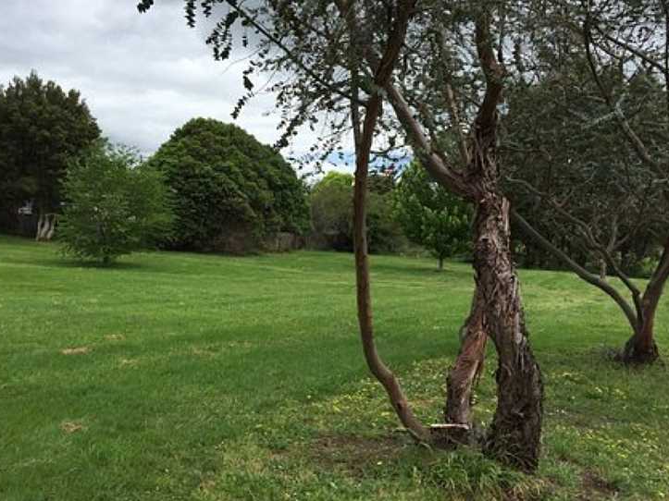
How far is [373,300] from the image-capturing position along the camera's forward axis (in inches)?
702

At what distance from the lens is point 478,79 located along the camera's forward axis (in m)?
5.68

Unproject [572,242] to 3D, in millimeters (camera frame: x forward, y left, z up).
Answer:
(10785, -3523, 116)

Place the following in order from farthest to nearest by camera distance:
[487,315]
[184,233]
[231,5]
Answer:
1. [184,233]
2. [487,315]
3. [231,5]

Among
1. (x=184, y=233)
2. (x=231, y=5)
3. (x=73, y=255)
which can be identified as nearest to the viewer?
(x=231, y=5)

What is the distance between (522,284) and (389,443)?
2303 centimetres

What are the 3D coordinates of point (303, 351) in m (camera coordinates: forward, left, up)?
(9.43, 0.41, -1.32)

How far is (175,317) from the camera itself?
1245 centimetres

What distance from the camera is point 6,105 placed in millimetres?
35393

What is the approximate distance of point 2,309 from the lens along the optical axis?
12.7 meters

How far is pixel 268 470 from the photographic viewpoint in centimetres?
464

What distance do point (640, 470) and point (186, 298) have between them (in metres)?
12.4

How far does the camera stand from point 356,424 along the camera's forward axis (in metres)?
5.88

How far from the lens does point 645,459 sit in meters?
5.41

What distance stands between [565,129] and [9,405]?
628 centimetres

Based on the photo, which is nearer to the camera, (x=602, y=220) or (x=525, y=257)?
(x=602, y=220)

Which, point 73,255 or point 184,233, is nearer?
point 73,255

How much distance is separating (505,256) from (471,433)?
4.04 feet

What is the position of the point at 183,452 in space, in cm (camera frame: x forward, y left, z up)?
(493, 103, -139)

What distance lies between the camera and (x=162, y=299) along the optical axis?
15.7 metres

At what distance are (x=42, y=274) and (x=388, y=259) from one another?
27.4m

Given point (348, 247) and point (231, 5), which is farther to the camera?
point (348, 247)

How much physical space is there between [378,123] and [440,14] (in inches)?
48.1
